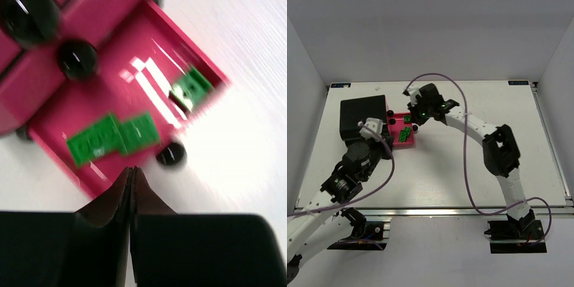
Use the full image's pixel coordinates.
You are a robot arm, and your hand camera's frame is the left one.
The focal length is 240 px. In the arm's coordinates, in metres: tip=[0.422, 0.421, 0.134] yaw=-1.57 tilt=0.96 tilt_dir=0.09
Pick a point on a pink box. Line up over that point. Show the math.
Pink box: at (113, 89)
Going straight down, the gripper lands at: (150, 169)
Error right in the picture ≈ -0.038 m
Error up in the picture ≈ 0.084 m
Picture right, in the arm's axes = (cos(yaw), sin(yaw)) = (cos(-1.57), sin(-1.57)) = (0.001, -1.000)
Picture up, in the arm's axes = (-sin(yaw), cos(yaw)) = (1.000, 0.001)
Move = error right * picture right + error up * picture up = -0.038 * (0.001, -1.000) + 0.084 * (1.000, 0.001) = (0.084, 0.038) m
New position = tip + move = (0.422, 0.421) + (0.084, 0.038) = (0.506, 0.459) m
Length of the move = sqrt(0.084^2 + 0.038^2) = 0.092 m
Already lined up (within 0.02 m)? 0.092 >= 0.02, so no
